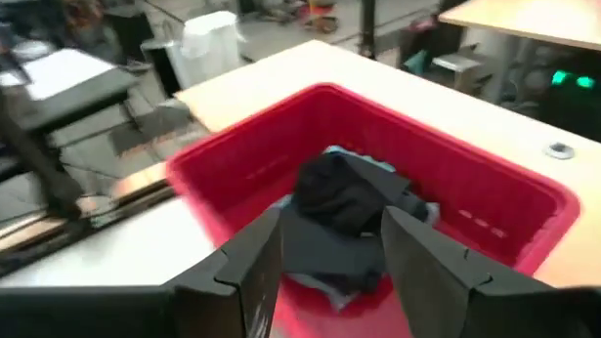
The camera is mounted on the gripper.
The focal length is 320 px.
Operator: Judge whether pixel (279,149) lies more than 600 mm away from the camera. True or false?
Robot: true
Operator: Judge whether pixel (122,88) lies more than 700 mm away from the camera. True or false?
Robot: true
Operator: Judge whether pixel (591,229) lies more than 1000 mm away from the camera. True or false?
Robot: false
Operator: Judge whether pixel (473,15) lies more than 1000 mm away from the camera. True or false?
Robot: true
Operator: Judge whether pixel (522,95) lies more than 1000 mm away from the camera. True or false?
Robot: true
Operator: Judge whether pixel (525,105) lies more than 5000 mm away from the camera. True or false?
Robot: false
